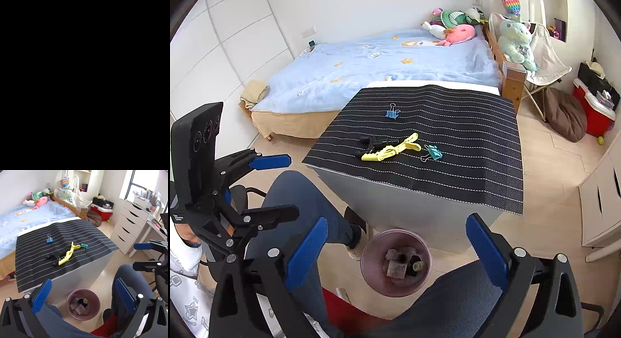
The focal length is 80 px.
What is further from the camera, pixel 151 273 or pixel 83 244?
pixel 151 273

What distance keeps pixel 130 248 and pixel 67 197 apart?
1192 millimetres

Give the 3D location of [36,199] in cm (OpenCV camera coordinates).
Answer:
(-72.9, -86.7, 85.9)

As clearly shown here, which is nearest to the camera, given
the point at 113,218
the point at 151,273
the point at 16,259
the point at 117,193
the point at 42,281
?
the point at 42,281

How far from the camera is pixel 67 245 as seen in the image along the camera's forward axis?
301mm

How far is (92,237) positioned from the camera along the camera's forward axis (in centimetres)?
35.8

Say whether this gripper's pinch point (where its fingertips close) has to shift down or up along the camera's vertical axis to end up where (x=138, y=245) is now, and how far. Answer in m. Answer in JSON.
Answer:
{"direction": "up", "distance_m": 0.066}

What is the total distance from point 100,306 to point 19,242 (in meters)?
0.746

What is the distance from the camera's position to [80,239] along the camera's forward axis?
1.107 feet

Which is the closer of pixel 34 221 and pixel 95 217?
pixel 34 221

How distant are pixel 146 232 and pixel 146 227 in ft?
0.216

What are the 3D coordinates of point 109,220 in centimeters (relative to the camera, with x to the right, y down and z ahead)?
(58.6, -78.5, 165.8)

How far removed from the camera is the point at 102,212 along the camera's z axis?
139.9cm

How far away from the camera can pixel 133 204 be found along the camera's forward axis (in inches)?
25.62

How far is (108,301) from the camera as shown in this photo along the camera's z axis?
0.609m

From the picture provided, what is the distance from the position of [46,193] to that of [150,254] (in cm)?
210.1

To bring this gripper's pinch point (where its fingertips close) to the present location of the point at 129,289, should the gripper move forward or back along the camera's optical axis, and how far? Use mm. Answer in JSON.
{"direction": "back", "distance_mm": 53}

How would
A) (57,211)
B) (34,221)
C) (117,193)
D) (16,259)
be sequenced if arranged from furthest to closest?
(117,193) → (57,211) → (34,221) → (16,259)

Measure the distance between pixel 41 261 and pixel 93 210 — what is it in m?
1.657

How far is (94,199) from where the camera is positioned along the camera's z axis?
141.2 centimetres

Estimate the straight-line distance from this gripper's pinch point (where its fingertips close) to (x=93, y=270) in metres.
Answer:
0.230

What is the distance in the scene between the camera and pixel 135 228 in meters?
0.767

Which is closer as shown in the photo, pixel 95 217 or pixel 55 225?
pixel 55 225

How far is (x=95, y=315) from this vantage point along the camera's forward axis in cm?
35.8

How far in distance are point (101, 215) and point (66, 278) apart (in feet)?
5.020

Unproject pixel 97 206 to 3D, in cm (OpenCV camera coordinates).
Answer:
(28.9, -99.9, 143.5)

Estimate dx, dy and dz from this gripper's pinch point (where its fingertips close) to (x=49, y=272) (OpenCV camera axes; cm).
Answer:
(-10.5, 1.3, 9.3)
